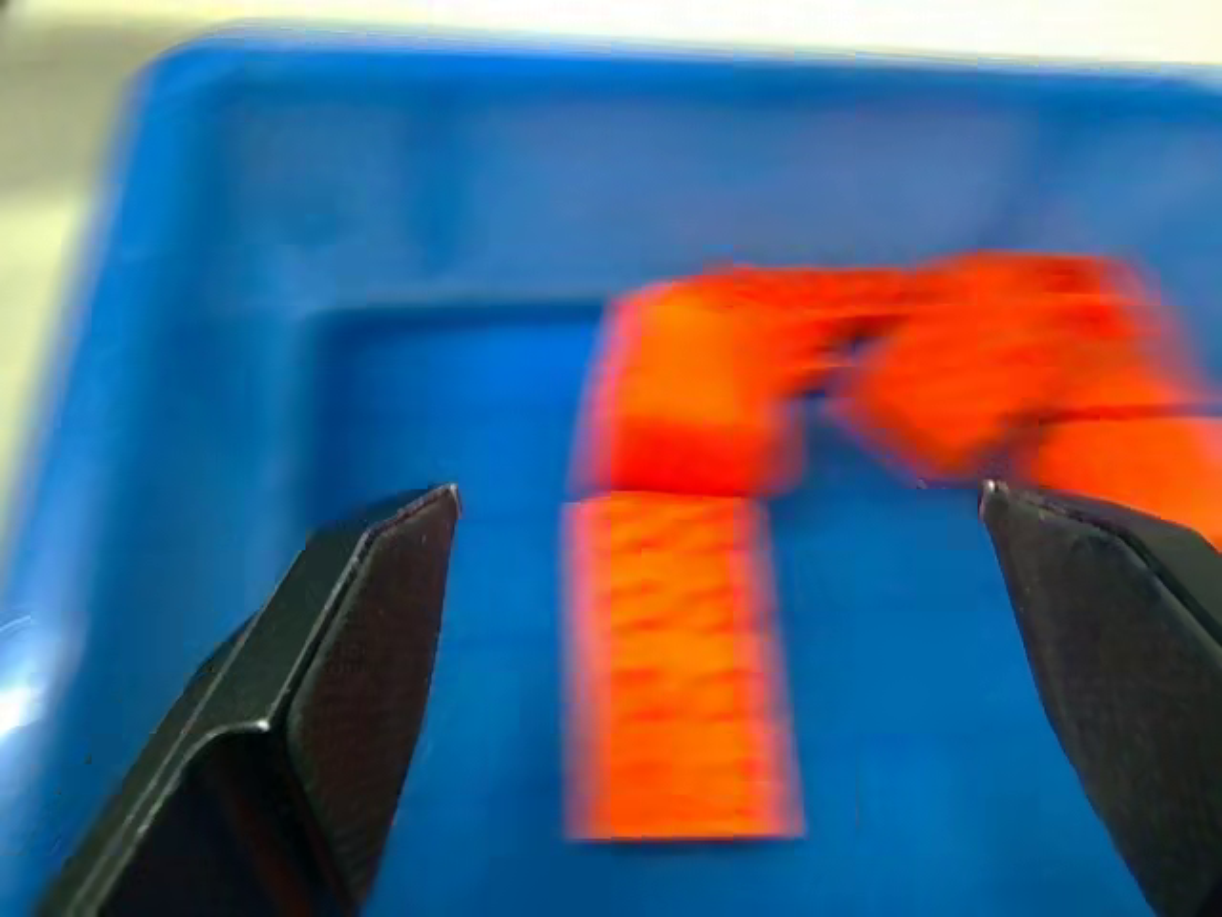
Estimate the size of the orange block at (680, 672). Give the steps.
Physical size ≈ 6.2 cm
Endpoints: (676, 496), (685, 838)
Size in the image = √((685 - 676)² + (838 - 496)²) = 342 px
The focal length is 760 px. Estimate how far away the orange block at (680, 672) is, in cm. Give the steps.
Depth = focal length × physical size / size in the image = 760 × 6.2 / 342 = 13.8 cm
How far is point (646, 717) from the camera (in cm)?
13.1
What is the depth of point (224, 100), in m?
0.134
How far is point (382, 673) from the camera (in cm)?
7.3
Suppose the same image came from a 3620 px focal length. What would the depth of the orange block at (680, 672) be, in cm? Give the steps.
Depth = focal length × physical size / size in the image = 3620 × 6.2 / 342 = 65.6 cm
